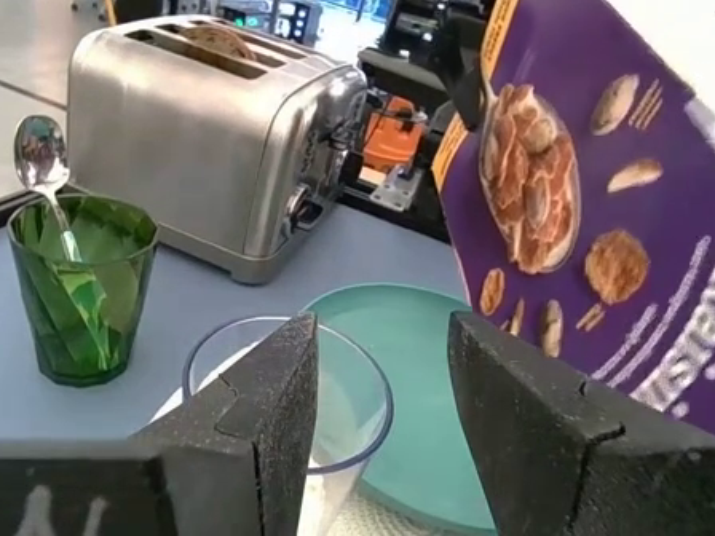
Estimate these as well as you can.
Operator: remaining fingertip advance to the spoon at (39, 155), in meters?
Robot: 0.24 m
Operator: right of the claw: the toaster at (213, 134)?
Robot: no
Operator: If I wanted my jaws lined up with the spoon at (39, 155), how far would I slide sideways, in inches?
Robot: left 8 in
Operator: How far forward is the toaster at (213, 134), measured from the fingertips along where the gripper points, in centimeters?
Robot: 37 cm
